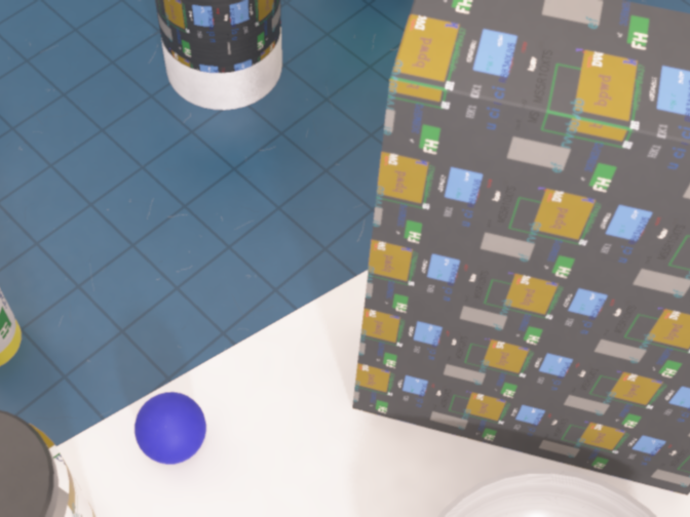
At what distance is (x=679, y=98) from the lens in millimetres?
366

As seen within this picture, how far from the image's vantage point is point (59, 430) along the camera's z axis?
61.7 cm

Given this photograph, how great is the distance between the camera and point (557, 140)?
1.222 ft

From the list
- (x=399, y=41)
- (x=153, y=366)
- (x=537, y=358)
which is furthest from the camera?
(x=399, y=41)

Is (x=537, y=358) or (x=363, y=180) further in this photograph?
(x=363, y=180)

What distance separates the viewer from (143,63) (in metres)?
0.771

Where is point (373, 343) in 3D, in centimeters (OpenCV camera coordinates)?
(1.5, 4.6, 54.8)

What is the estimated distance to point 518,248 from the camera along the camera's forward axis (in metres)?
0.438

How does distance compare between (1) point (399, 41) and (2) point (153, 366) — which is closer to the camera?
(2) point (153, 366)

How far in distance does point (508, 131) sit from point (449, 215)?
0.064m

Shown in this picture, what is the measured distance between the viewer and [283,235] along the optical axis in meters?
0.696

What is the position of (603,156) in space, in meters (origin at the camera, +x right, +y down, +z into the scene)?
(0.094, -0.037, 0.374)

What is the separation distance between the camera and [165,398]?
23.14 inches

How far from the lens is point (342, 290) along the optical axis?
67.5 centimetres

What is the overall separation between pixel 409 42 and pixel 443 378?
0.239 metres

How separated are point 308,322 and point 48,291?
0.174 m

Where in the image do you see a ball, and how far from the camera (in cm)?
(169, 428), 57.7 cm

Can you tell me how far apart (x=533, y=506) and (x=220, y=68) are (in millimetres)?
361
